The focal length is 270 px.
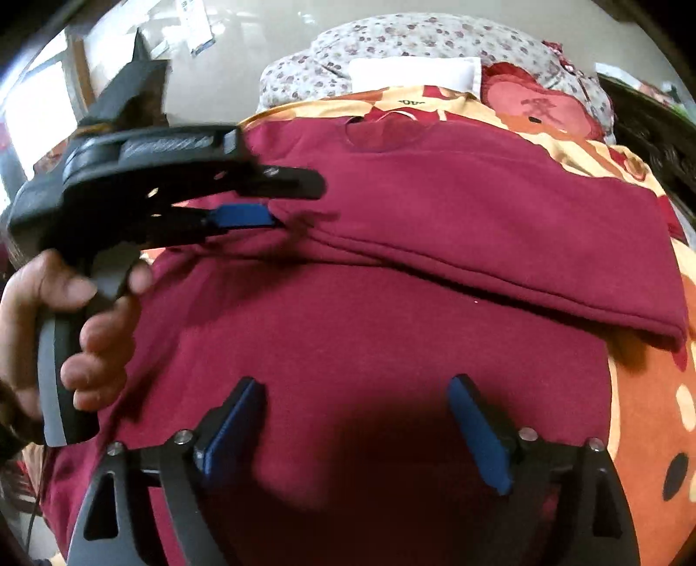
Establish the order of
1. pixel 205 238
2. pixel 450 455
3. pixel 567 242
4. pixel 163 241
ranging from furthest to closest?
1. pixel 205 238
2. pixel 163 241
3. pixel 567 242
4. pixel 450 455

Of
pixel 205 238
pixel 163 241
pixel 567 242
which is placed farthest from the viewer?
pixel 205 238

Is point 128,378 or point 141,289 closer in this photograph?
point 141,289

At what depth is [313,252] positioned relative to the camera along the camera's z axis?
0.16 meters

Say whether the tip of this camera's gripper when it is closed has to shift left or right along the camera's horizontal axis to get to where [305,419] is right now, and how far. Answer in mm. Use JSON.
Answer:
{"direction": "left", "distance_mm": 19}

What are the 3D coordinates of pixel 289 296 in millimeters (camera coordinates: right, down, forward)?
(-33, -7, 144)

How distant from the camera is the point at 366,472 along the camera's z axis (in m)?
0.09

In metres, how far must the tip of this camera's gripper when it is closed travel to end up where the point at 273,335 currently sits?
0.05

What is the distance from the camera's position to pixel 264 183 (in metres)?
0.12

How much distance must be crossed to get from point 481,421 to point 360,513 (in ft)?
0.17

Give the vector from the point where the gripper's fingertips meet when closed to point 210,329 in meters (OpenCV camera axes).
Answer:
(-0.082, -0.024, 0.013)

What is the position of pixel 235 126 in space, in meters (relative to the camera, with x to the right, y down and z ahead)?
(-0.045, -0.071, 0.081)

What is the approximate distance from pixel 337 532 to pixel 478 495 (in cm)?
5.3

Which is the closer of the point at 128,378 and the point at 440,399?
the point at 440,399

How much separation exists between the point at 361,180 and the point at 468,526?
20.7cm

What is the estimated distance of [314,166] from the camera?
0.688 feet

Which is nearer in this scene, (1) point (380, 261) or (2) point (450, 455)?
(2) point (450, 455)

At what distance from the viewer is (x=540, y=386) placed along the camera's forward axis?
0.09 m

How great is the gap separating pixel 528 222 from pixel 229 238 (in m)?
0.21

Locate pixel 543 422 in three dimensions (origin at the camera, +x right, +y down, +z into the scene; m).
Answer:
(0.080, 0.047, 0.082)

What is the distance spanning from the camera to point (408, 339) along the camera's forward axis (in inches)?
4.61

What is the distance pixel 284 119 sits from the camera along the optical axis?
0.37 m

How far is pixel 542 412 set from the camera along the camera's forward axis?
8.5 centimetres

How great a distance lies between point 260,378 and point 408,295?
0.08m

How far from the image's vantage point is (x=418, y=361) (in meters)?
0.11

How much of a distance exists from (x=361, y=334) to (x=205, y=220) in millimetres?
134

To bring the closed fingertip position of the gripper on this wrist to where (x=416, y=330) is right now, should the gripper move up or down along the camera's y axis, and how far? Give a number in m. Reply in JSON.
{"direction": "up", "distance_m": 0.027}
